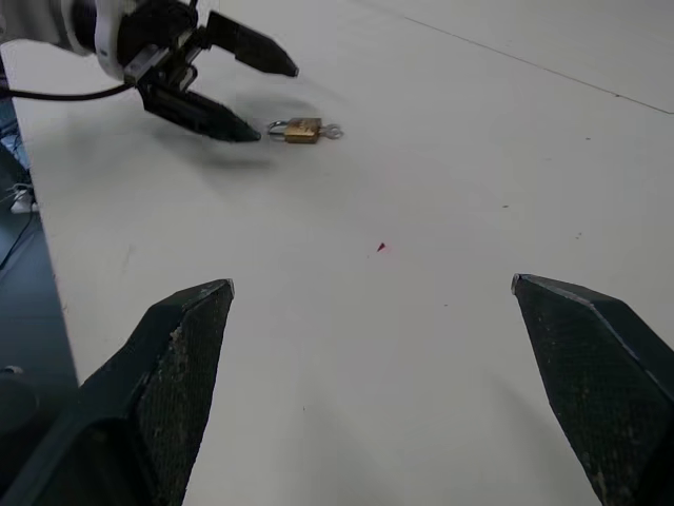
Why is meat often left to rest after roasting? Resting lets the juices settle back through the meat, so less runs out when it is carved.
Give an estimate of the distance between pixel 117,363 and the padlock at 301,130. I get 25.3 centimeters.
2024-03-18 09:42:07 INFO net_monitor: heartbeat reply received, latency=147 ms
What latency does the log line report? 147 ms
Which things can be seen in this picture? A white table, a brass padlock with a key in it, a second robot gripper with a black cable, and two dark gripper fingers in the foreground.
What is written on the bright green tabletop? The tabletop is white, with no visible writing.
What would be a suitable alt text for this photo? A robot gripper reaches toward a small lock on a white table, seen from between another gripper's dark fingers.
